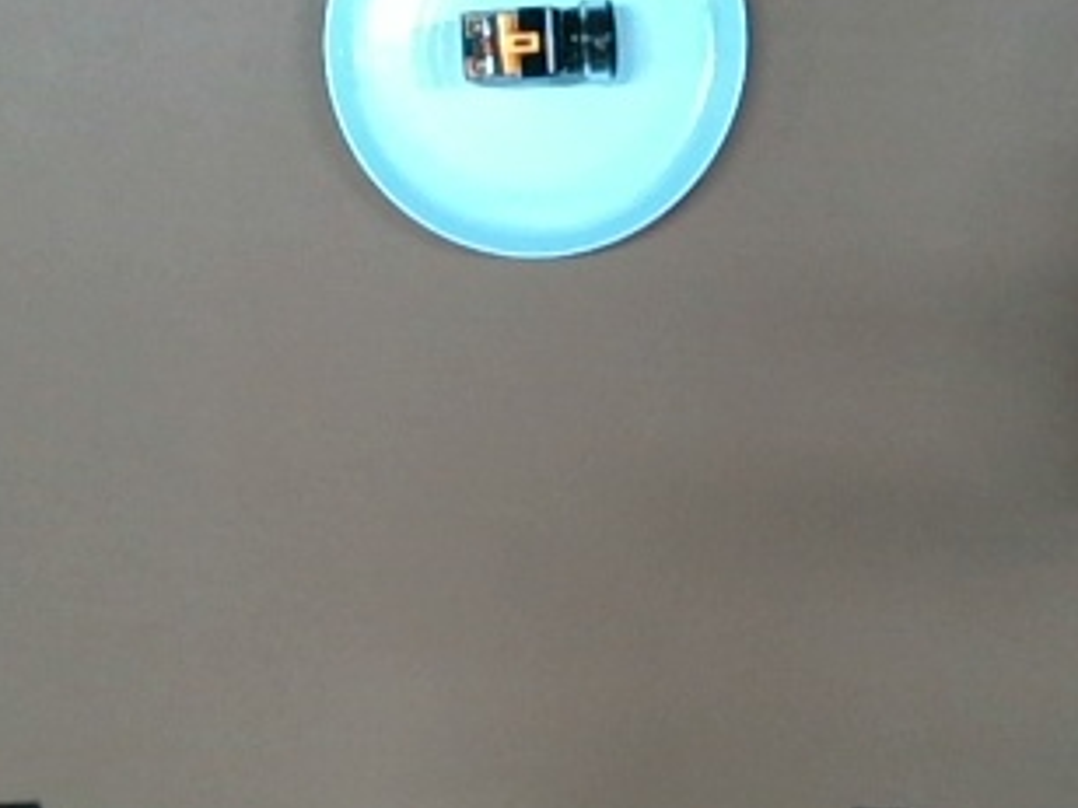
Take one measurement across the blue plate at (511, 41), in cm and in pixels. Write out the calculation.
Real size ≈ 18.3 cm
Edge pixels: (327, 41), (743, 41)
Apparent size = 743 − 327 = 416 px
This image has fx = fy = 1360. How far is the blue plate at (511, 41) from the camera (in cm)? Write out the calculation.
Distance from the camera = focal length × real size / apparent size = 1360 × 18.3 / 416 = 59.8 cm
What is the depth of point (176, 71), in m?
0.62
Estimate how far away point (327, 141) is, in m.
0.62
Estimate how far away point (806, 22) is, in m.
0.61
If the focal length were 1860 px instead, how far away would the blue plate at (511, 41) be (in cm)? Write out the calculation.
Distance from the camera = focal length × real size / apparent size = 1860 × 18.3 / 416 = 81.8 cm
